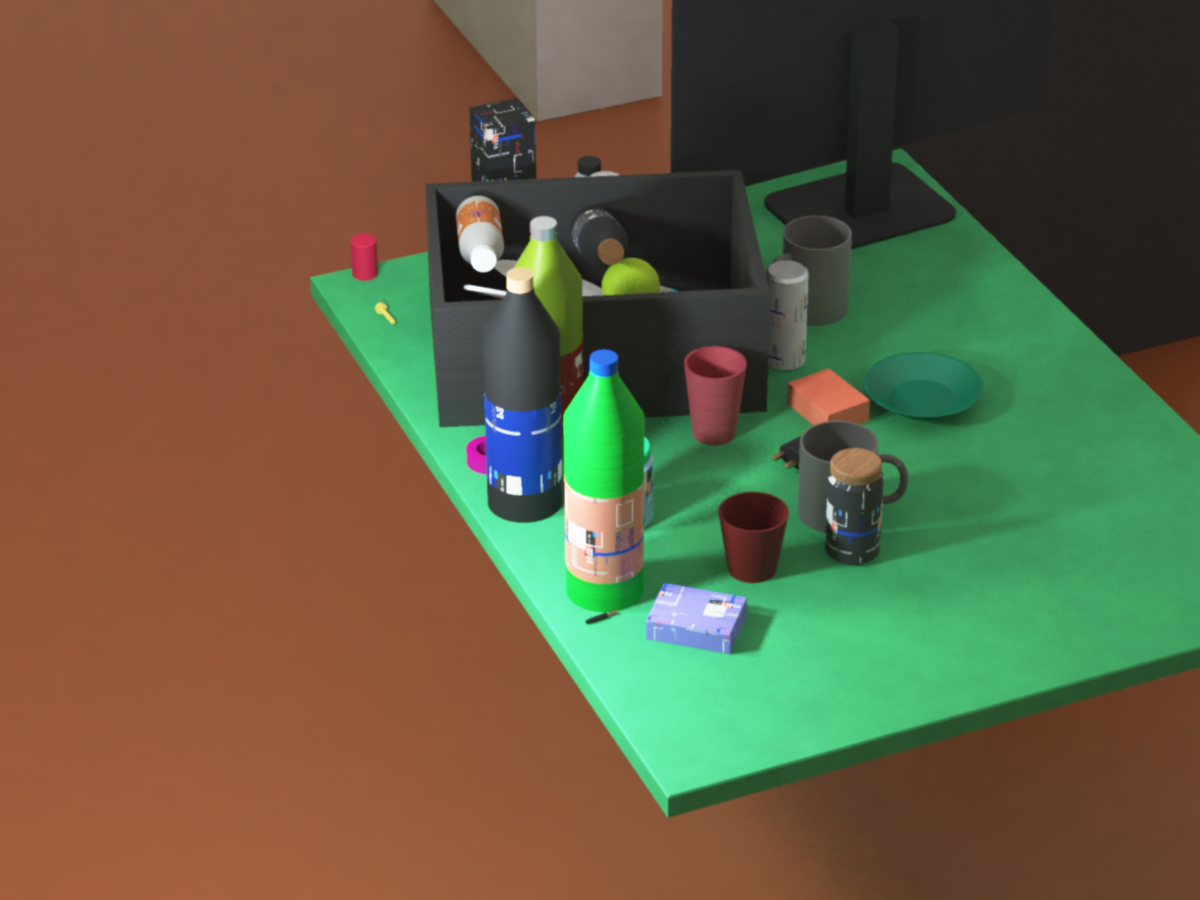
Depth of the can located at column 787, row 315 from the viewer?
411 cm

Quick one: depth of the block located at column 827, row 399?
405 cm

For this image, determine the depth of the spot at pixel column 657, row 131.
617 cm

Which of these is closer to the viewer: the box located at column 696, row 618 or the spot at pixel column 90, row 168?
the box located at column 696, row 618

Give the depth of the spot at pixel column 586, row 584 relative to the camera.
373 cm

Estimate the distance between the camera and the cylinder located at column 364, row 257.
432 cm

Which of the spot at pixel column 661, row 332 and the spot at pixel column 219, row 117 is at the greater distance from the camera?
the spot at pixel column 219, row 117

